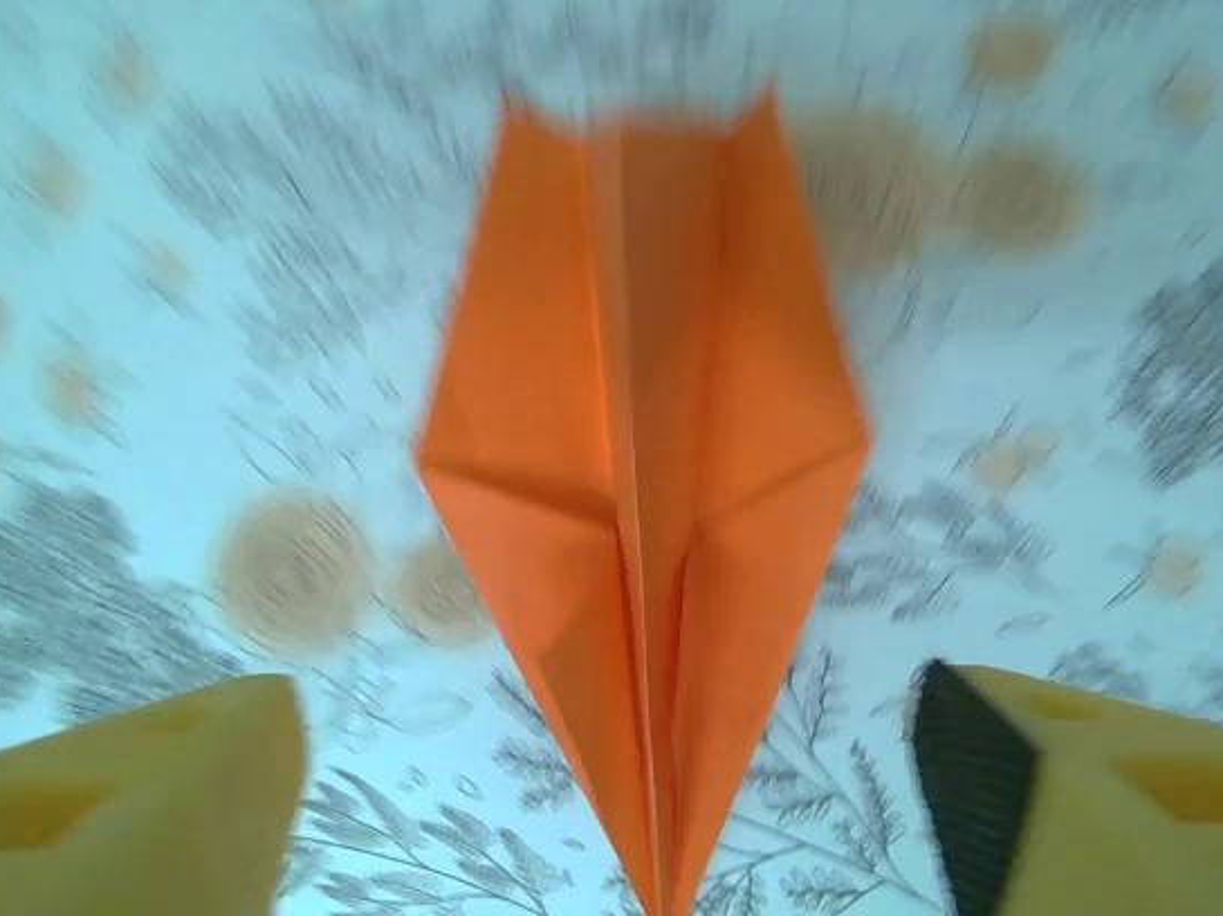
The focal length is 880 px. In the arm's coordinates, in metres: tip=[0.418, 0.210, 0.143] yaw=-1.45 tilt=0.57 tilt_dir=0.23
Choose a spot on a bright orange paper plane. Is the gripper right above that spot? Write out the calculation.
Bright orange paper plane: pixel (647, 443)
Where the gripper would land: (643, 597)
Error right in the image ≈ 0.002 m
Error up in the image ≈ 0.034 m
Image right, in the arm's axes = (cos(yaw), sin(yaw)) = (cos(-1.45), sin(-1.45)) = (0.121, -0.993)
Image up, in the arm's axes = (-sin(yaw), cos(yaw)) = (0.993, 0.121)
Move = error right · image right + error up · image up = 0.002 · (0.121, -0.993) + 0.034 · (0.993, 0.121) = (0.034, 0.002) m
New position = tip + move = (0.418, 0.210) + (0.034, 0.002) = (0.452, 0.212) m
Length of the move = √(0.034² + 0.002²) = 0.034 m
Lined up (within 0.02 m)? 0.034 ≥ 0.02, so no
